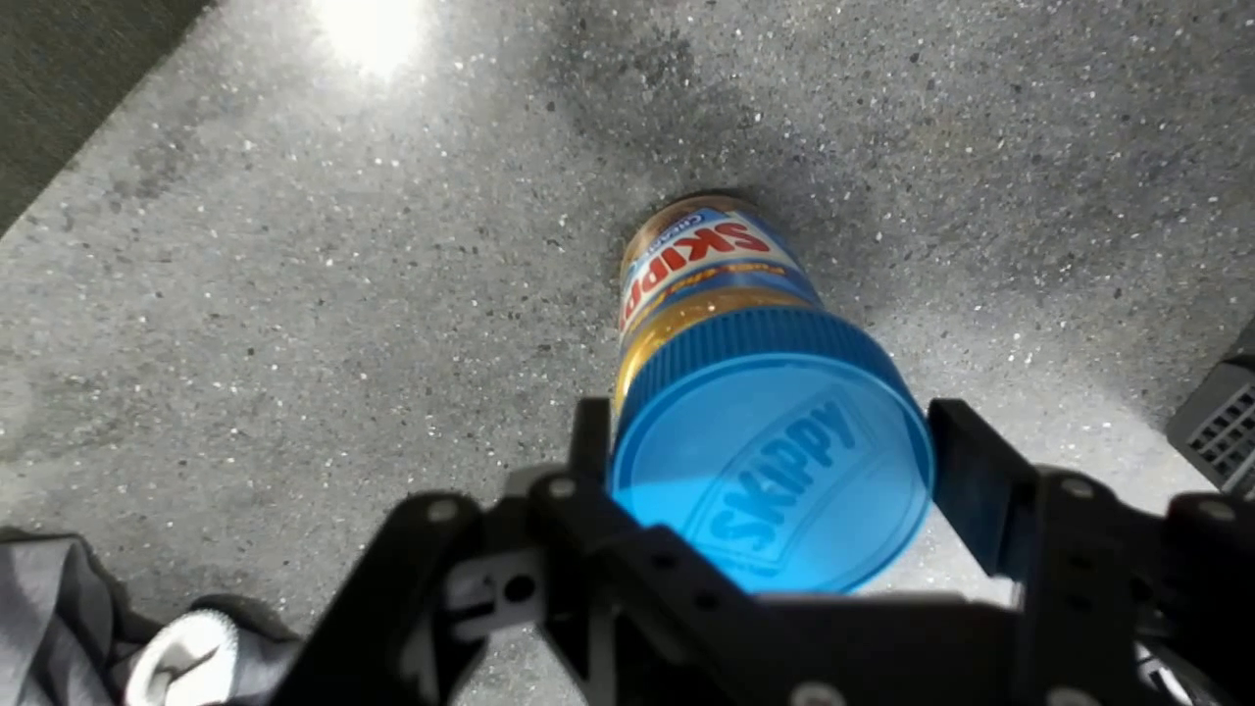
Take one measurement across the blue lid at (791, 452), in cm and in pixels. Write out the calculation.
Real size ≈ 7.3 cm
Endpoints: (649, 360), (914, 532)
Size in the image = sqrt((914 - 649)^2 + (532 - 360)^2) = 316 px
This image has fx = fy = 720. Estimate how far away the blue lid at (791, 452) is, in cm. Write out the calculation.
Distance = focal length * real size / size in the image = 720 * 7.3 / 316 = 16.6 cm
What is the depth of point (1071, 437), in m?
0.362
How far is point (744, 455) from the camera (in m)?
0.164
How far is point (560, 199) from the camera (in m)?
0.298
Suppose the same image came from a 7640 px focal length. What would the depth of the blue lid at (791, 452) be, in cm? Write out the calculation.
Distance = focal length * real size / size in the image = 7640 * 7.3 / 316 = 176.5 cm
